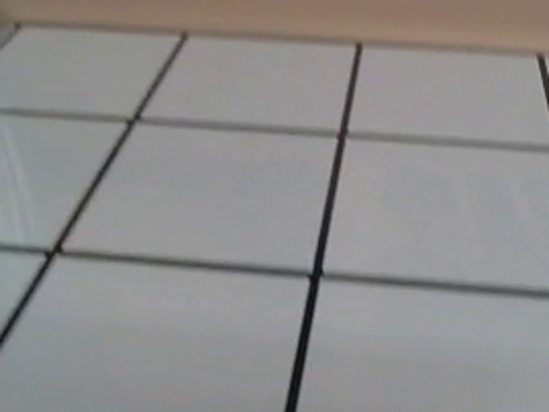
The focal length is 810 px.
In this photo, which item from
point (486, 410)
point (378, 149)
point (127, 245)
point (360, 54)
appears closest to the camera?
point (486, 410)

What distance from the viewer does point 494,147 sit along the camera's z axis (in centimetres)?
36.2

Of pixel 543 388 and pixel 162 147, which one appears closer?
pixel 543 388

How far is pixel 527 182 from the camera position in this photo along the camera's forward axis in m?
0.339

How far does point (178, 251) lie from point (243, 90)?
0.427 ft

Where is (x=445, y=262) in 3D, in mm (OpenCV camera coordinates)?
(64, 21, 297)

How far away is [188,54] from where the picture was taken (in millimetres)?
447

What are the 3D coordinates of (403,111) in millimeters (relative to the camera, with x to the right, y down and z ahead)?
(63, -46, 391)

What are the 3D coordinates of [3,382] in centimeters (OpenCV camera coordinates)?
(-8.5, 5.5, 25.7)

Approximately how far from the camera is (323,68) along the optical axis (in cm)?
43.0

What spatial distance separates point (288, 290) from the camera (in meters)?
0.288

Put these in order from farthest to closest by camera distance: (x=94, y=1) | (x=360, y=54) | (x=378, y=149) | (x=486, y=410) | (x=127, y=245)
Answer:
(x=94, y=1)
(x=360, y=54)
(x=378, y=149)
(x=127, y=245)
(x=486, y=410)

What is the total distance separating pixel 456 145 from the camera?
0.363 m

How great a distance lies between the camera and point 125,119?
0.391m

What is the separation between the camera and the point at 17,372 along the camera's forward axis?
0.261m

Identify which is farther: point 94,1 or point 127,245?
point 94,1

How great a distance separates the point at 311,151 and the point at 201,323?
0.116 metres

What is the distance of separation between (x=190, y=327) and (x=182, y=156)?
0.357 feet

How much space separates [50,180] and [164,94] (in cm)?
8.5

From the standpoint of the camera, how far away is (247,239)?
0.313 metres

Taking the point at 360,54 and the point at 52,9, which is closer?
the point at 360,54

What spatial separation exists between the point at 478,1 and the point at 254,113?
166 mm

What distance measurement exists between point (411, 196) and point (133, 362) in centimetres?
13.5
